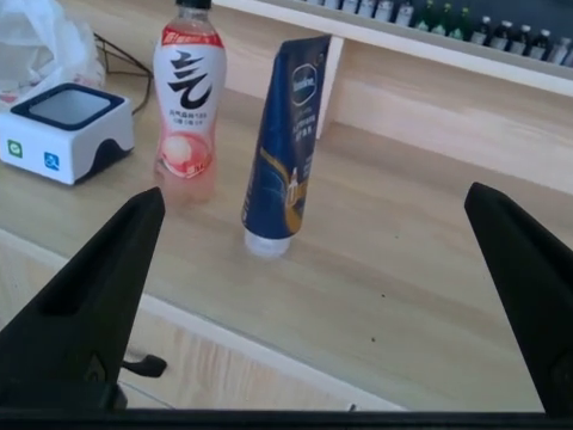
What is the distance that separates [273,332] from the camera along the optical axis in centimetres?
30.6

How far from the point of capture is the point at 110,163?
1.500 feet

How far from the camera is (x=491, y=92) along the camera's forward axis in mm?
577

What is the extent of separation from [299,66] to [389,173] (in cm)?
33.6

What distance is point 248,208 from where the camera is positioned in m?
0.340

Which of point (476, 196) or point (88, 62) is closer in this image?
point (476, 196)

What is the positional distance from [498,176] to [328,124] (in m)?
0.283

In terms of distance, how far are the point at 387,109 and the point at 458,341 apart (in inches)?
16.60

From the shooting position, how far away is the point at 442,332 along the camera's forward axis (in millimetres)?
338

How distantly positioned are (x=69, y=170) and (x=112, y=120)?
0.249ft

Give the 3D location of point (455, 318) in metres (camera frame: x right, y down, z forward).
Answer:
(0.154, 0.094, 0.355)

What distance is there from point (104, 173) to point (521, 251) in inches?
17.26

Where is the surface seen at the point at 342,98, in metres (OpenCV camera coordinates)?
(0.094, -0.197, 0.664)

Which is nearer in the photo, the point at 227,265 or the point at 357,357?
the point at 357,357

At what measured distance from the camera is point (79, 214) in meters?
0.382

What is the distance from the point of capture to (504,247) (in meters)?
0.102

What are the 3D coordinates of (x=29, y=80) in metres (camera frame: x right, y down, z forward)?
(-0.408, -0.213, 0.620)

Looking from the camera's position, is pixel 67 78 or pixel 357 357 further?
pixel 67 78

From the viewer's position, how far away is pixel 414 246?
0.435 m

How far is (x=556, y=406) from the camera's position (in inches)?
3.20

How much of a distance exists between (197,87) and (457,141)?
1.500 feet

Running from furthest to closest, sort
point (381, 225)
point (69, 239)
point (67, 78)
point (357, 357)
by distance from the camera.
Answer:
1. point (67, 78)
2. point (381, 225)
3. point (69, 239)
4. point (357, 357)

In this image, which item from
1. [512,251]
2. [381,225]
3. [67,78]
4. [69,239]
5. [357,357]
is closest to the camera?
[512,251]
